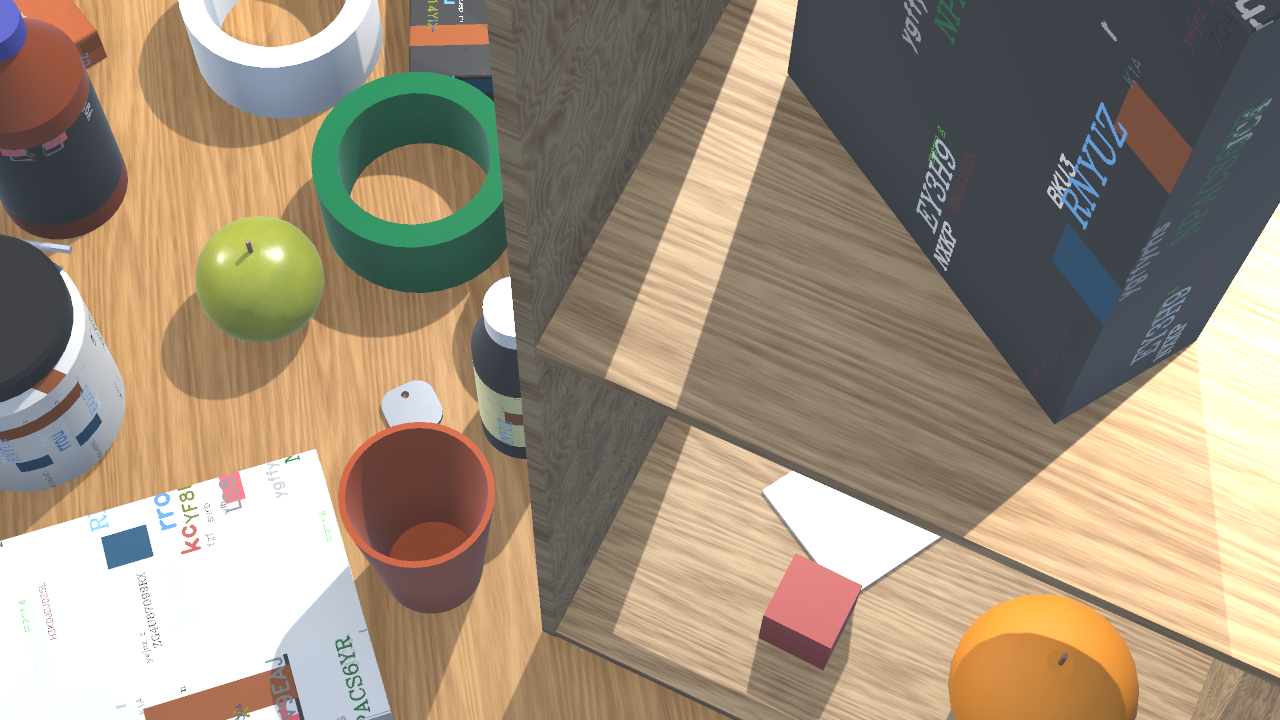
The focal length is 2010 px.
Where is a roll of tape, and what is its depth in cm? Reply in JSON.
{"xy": [391, 127], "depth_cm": 103.9}
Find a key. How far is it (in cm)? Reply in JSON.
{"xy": [413, 405], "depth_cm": 99.1}
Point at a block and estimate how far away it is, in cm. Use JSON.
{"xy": [809, 611], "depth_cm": 90.9}
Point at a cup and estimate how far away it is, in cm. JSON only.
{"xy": [420, 512], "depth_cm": 95.4}
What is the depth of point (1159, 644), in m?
0.94
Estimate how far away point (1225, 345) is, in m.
0.67
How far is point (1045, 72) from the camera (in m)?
0.55
